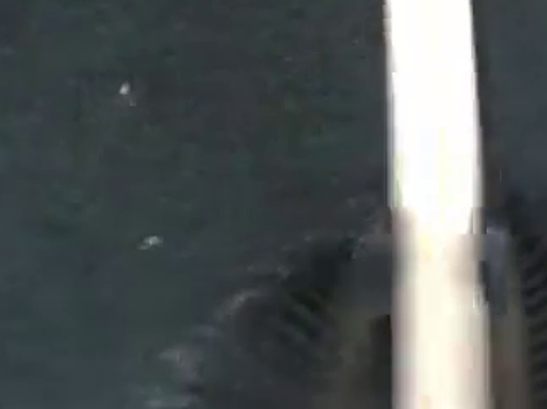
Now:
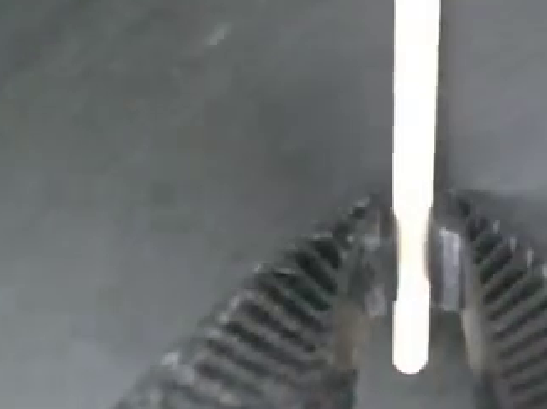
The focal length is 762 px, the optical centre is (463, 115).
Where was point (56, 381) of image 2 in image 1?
out of view
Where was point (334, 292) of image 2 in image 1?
on the gripper
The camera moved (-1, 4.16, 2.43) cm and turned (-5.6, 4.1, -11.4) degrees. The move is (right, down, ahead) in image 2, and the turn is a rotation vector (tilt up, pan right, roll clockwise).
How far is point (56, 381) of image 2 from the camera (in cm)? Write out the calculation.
Match in image 1: out of view, so can't triangulate
Depth ~ 13.4 cm
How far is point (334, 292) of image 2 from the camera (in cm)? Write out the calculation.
Match in image 1: it moves with the camera, so can't triangulate
Depth ~ 10.0 cm
